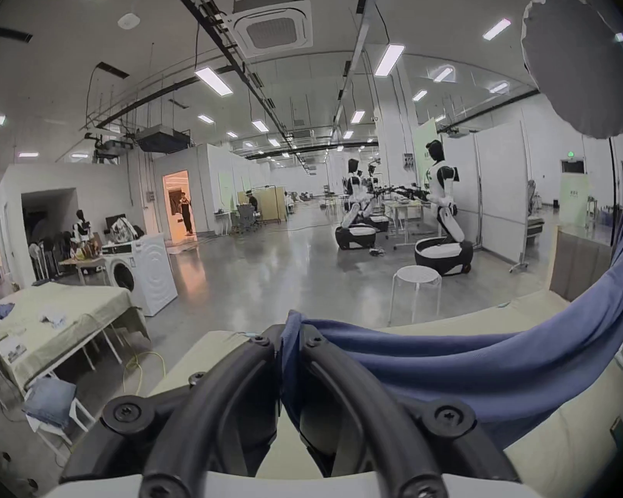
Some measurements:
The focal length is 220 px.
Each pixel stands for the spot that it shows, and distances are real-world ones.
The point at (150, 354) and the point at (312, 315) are one hundred forty-eight centimetres apart.
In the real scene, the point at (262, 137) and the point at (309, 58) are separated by three hundred sixty-two centimetres, point to point.
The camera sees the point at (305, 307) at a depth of two hundred sixteen centimetres.
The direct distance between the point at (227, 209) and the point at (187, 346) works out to six hundred fifty-two centimetres.
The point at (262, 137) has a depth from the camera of seven hundred sixty-four centimetres.
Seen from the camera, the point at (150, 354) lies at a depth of one hundred thirty-five centimetres.
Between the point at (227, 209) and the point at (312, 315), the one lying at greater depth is the point at (227, 209).
